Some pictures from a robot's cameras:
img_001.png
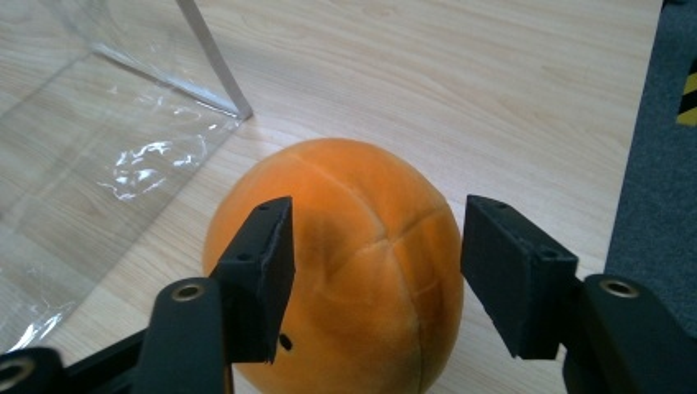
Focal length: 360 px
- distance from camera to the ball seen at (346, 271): 4.2 inches
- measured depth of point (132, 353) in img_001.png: 2.5 inches
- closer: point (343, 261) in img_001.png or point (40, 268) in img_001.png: Point (343, 261) in img_001.png
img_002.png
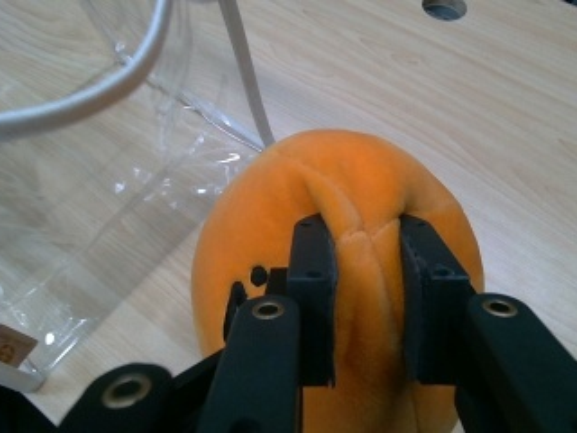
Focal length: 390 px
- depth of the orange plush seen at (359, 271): 3.4 inches
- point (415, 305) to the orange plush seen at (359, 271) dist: 0.6 inches
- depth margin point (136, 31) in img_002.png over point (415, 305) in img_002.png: 13.8 inches
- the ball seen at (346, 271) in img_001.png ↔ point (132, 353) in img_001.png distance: 2.2 inches
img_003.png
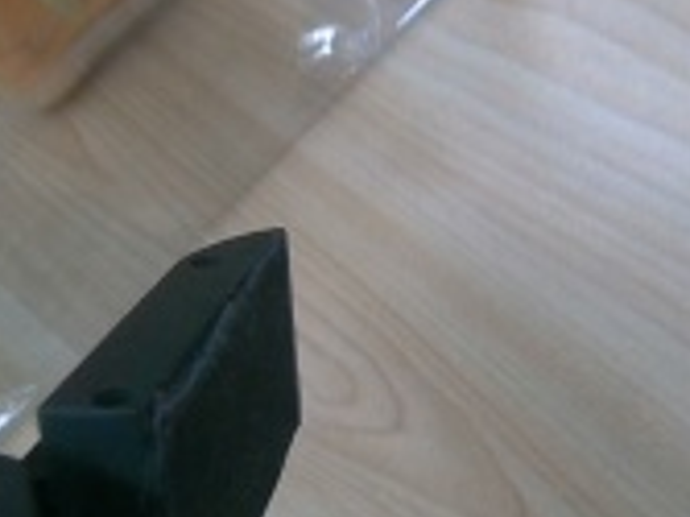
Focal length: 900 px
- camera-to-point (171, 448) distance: 2.8 inches
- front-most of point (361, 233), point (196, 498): Point (196, 498)
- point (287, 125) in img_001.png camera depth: 11.6 inches
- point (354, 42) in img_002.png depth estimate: 15.7 inches
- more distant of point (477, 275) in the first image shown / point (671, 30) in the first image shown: Point (671, 30) in the first image shown
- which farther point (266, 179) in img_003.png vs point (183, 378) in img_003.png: Point (266, 179) in img_003.png
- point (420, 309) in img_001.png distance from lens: 4.1 inches
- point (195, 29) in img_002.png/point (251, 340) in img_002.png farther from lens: Point (195, 29) in img_002.png
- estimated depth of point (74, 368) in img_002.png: 11.1 inches
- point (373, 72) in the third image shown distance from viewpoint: 10.0 inches
